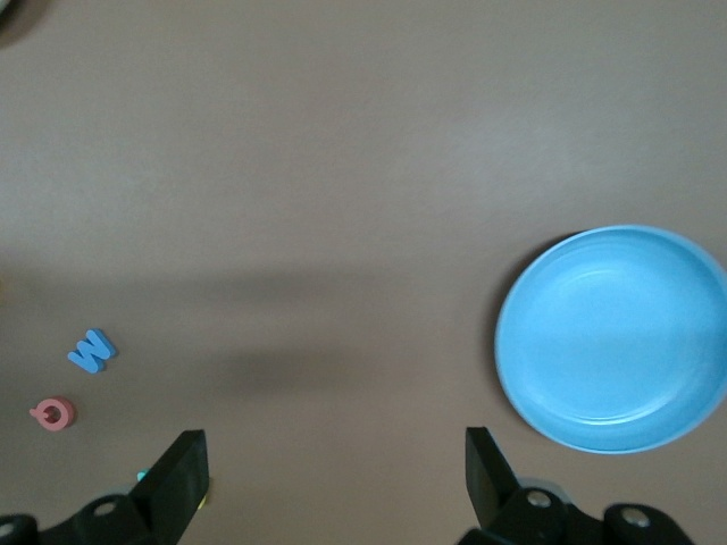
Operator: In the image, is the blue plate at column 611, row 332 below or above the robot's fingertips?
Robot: Above.
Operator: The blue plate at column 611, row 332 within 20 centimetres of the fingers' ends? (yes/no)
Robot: No.
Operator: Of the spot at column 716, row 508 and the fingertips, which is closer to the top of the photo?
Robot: The fingertips.
